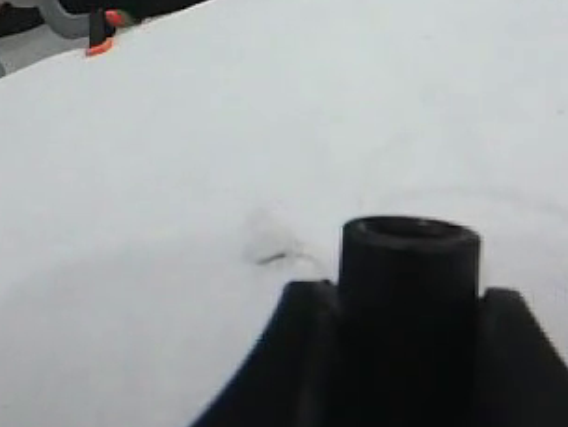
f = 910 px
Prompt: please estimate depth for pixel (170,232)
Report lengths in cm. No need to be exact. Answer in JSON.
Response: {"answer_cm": 42}

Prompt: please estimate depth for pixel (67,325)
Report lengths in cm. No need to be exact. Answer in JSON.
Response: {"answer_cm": 40}

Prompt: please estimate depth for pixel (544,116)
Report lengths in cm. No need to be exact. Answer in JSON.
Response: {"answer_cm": 38}

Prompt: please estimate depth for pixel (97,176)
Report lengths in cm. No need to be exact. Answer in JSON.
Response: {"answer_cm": 50}

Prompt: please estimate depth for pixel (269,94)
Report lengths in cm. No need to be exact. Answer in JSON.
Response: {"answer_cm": 50}

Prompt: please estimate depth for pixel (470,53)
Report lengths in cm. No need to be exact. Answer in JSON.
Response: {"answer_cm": 45}

